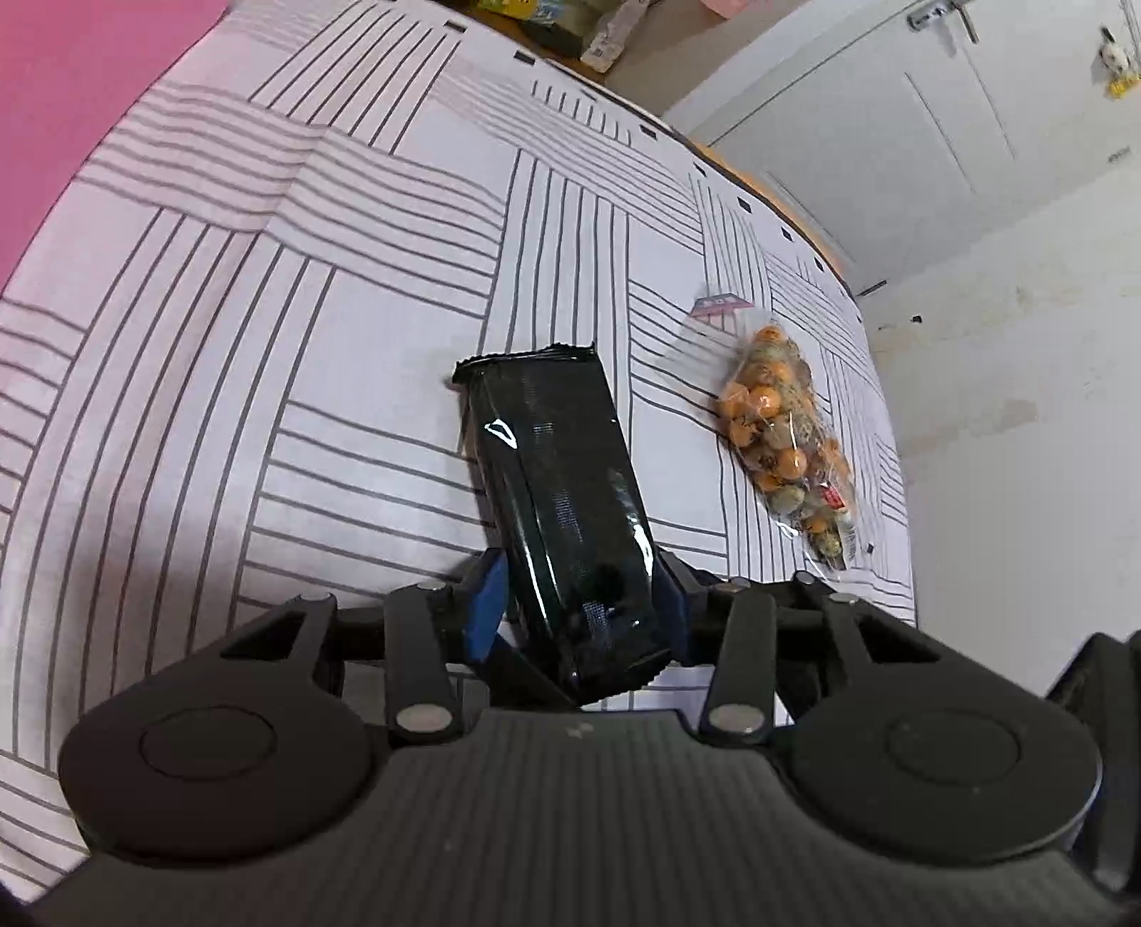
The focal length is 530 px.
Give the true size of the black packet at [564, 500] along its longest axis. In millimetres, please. 111
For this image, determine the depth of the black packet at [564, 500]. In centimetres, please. 15.8
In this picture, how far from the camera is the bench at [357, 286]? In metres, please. 0.167
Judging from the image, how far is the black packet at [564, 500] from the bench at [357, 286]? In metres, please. 0.101
